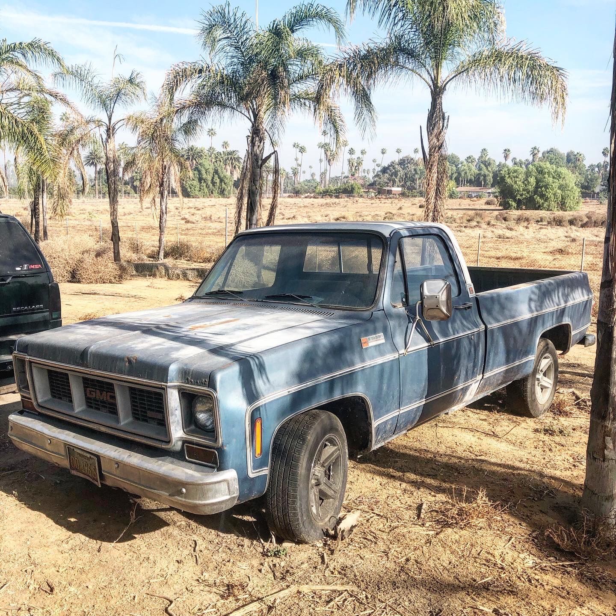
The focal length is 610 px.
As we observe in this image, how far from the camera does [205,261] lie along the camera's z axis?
924 inches

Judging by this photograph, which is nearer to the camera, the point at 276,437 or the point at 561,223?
the point at 276,437

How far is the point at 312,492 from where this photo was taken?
3422 mm

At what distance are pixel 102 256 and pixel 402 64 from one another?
12.3m

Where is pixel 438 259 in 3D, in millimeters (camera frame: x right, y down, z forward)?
(1044, -391, 4891)

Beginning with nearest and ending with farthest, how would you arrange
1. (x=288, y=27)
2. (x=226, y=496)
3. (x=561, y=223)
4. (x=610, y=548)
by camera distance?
1. (x=226, y=496)
2. (x=610, y=548)
3. (x=288, y=27)
4. (x=561, y=223)

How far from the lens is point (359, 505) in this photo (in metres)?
4.07

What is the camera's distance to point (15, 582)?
3.21 metres

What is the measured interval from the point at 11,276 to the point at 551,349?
523cm

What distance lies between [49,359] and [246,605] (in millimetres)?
1823

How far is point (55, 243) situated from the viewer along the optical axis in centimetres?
2133

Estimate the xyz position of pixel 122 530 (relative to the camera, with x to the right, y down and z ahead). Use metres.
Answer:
(-1.14, 1.37, 3.77)

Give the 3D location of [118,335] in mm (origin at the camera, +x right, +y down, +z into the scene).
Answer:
(-1136, 163, 3666)

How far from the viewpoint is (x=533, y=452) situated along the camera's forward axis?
507 cm

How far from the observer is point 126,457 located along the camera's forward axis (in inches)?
125

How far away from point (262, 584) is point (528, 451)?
284 cm

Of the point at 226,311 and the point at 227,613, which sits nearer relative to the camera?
the point at 227,613

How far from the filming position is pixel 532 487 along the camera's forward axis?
439 centimetres

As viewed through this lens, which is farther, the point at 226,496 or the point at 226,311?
the point at 226,311

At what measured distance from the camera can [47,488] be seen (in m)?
4.35

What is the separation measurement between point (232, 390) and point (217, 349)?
0.39 metres

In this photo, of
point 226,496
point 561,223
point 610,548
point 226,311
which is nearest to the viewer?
point 226,496

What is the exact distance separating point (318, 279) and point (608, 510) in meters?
2.37
